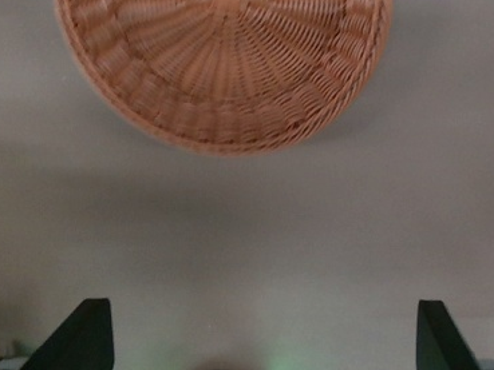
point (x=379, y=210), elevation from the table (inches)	0
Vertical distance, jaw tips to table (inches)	15
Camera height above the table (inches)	20
